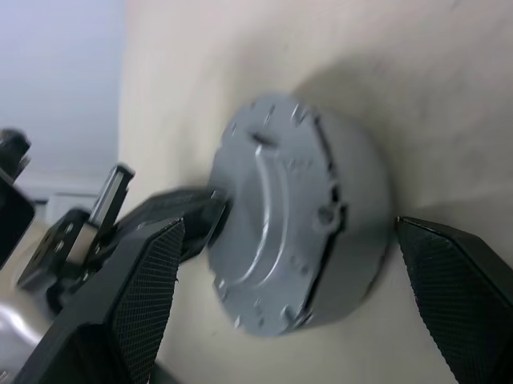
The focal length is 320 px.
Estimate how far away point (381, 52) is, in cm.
10.9
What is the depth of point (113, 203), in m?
0.177
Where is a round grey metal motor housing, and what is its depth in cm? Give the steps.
Location: (296, 254)
Endpoints: (299, 327), (302, 102)
Size in the image = sqrt((302 - 299)**2 + (327 - 102)**2) = 225 px
Real size ~ 6.7 cm
Depth = focal length * real size / size in the image = 320 * 6.7 / 225 = 9.5 cm
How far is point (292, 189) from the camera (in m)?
0.094
